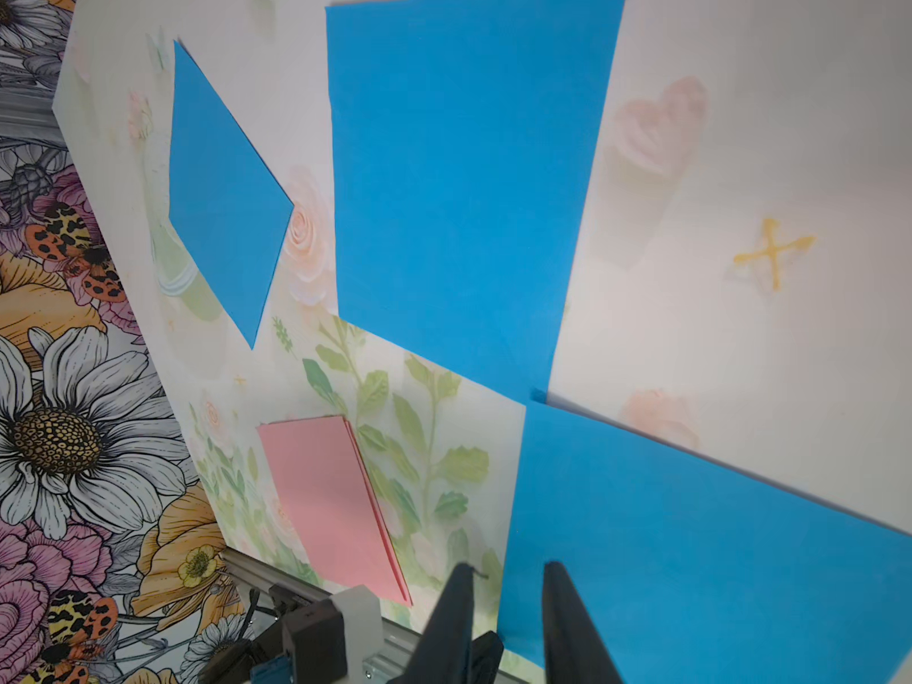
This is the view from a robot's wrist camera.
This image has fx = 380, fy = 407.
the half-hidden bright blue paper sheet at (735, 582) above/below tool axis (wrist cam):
Down 10 centimeters.
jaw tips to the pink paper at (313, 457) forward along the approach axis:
26 centimeters.
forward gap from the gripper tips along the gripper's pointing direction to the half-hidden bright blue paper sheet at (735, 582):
7 centimeters.
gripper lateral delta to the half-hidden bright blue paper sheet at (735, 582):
Right 12 centimeters.
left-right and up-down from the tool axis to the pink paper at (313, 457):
Left 21 centimeters, down 19 centimeters.
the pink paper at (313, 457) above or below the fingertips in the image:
Above.
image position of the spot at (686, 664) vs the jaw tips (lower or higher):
Lower.
